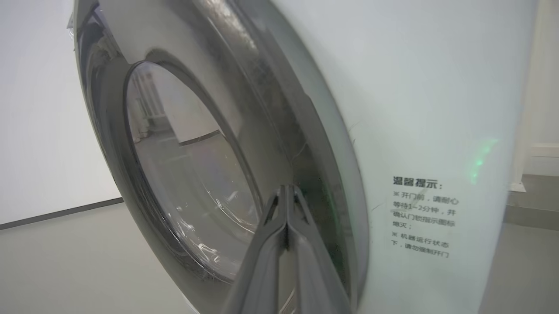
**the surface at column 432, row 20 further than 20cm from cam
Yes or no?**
No.

